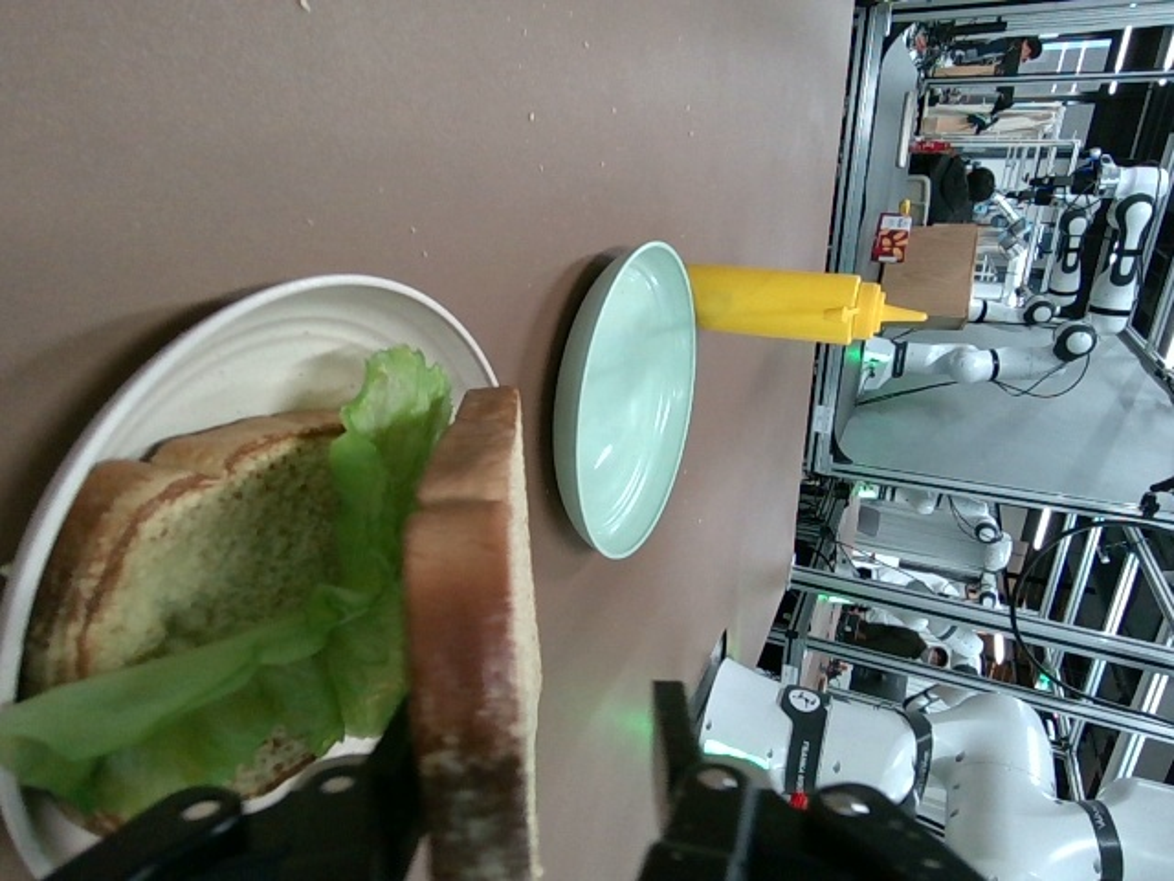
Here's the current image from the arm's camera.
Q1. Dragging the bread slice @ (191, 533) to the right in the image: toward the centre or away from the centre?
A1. toward the centre

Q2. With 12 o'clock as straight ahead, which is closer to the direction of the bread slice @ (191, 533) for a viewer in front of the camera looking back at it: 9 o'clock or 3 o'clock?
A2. 3 o'clock

